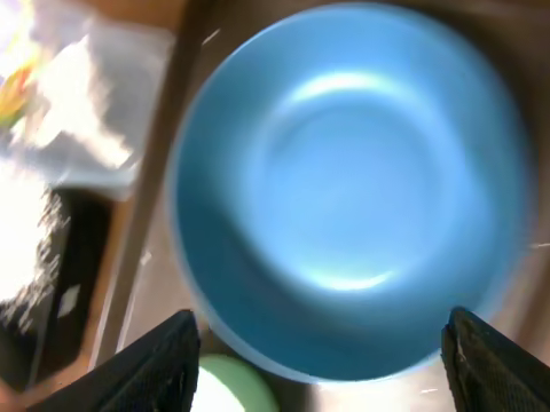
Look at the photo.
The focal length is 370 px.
What forward advance puts the fingertips level with the large round blue plate at (x=347, y=188)? -> It's 0.150 m.
You're looking through the wrist camera. How would you move to aim straight at the pale green bowl at (x=220, y=393)? -> It needs 0.059 m left and 0.131 m down.
wrist camera: gripper needs up or down to point at the yellow-green wrapper at (x=9, y=93)? -> I'd say up.
aim check on the large round blue plate at (x=347, y=188), tolerance 0.05 m
True or false? -> True
Ignoring left-right and up-down, how far ahead of the fingers along the tool axis is the pale green bowl at (x=220, y=393)? -> Close to 0.088 m.
Project the fingertip-to-yellow-green wrapper at (x=9, y=93) vector onto the approach axis: how long is it? -> Approximately 0.263 m.
